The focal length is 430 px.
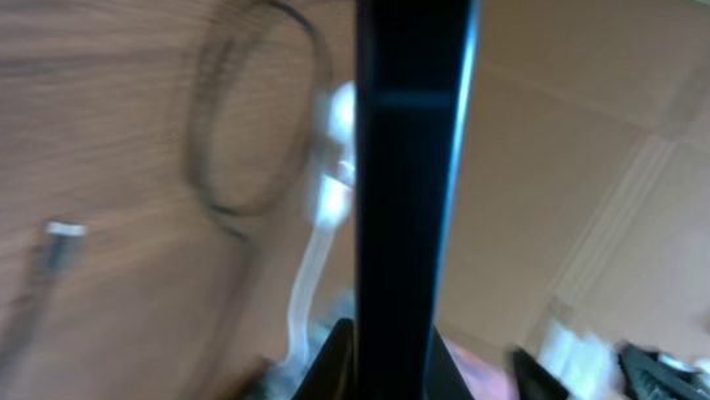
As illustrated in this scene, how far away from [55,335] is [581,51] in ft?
2.841

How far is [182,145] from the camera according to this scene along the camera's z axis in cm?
28.6

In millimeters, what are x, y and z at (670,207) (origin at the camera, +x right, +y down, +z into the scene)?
(589, 14, 768)

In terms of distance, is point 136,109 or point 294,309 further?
point 294,309

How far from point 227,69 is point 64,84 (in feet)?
0.359

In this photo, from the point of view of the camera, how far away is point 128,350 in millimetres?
332

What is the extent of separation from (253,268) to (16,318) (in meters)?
0.235

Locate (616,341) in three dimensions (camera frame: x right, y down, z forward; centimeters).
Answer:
(54.1, 29.3, 86.0)

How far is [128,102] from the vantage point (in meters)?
0.236

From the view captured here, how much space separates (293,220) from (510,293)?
62.9 centimetres

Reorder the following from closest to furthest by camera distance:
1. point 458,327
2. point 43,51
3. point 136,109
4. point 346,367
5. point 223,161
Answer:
point 346,367
point 43,51
point 136,109
point 223,161
point 458,327

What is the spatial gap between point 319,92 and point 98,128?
22.5cm

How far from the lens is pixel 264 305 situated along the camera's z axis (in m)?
0.525

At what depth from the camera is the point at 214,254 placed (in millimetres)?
380

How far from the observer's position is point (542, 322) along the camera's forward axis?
35.98 inches

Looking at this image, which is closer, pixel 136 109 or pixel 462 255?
pixel 136 109

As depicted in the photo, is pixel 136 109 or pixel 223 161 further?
pixel 223 161

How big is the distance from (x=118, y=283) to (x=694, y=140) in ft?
2.945

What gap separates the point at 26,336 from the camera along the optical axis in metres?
0.247

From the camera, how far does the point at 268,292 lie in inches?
20.53

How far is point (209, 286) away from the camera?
39.6 cm

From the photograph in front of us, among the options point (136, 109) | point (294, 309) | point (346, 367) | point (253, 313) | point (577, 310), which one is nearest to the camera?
point (346, 367)

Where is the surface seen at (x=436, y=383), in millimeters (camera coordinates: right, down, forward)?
(13, 28, 65)
